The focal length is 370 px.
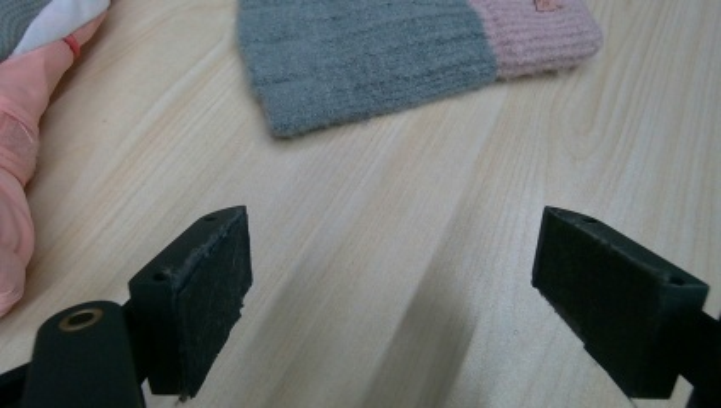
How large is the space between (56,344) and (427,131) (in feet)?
0.435

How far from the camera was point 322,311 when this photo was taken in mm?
120

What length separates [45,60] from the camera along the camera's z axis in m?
0.128

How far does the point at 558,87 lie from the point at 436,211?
90 mm

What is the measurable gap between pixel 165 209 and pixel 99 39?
0.300 ft

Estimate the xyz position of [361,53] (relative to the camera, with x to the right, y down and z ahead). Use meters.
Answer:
(0.000, -0.064, 0.155)

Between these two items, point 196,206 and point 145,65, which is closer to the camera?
point 196,206

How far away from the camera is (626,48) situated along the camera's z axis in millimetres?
184

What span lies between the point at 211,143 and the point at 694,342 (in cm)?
14.7

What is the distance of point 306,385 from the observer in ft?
0.362

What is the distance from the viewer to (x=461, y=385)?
114 mm

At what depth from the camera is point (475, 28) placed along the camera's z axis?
0.164 meters

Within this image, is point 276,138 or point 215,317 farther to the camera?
point 276,138

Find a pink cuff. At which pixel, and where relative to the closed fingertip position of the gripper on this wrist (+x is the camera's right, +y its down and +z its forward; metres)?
(545, 41), offset (0.073, -0.080, 0.050)

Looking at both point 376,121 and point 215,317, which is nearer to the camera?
point 215,317

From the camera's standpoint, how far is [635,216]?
14.4 centimetres

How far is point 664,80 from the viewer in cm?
17.7

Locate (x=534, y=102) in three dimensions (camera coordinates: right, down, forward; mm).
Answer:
(77, -45, 164)
